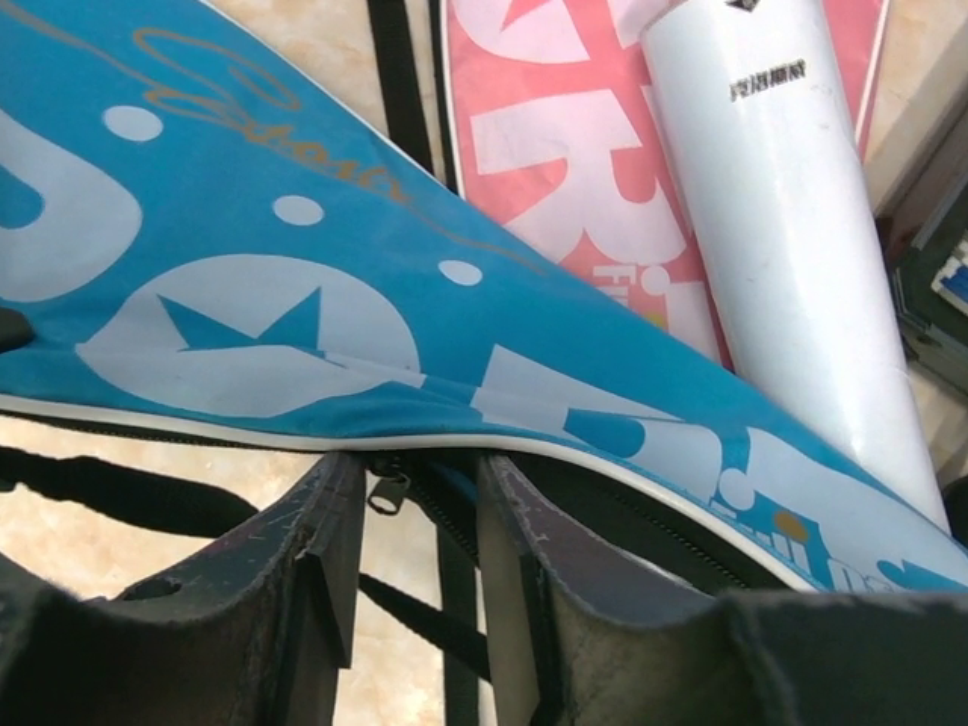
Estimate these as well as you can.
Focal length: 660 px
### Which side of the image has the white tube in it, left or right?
right

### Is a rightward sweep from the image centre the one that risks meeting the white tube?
yes

